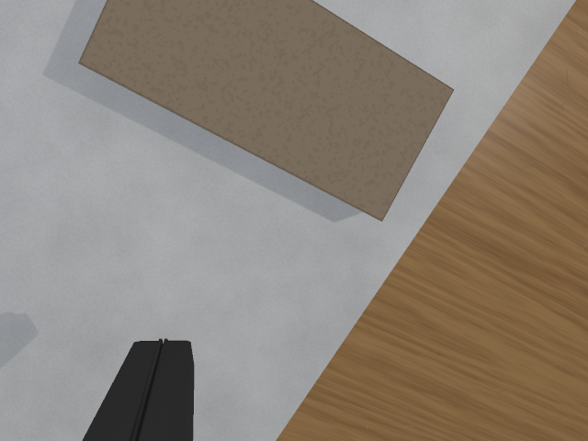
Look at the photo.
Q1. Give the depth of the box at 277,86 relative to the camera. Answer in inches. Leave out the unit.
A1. 6.6

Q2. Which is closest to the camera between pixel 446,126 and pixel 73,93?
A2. pixel 73,93

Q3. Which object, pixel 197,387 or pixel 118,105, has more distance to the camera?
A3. pixel 197,387

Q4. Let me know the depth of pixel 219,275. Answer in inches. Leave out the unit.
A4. 7.9

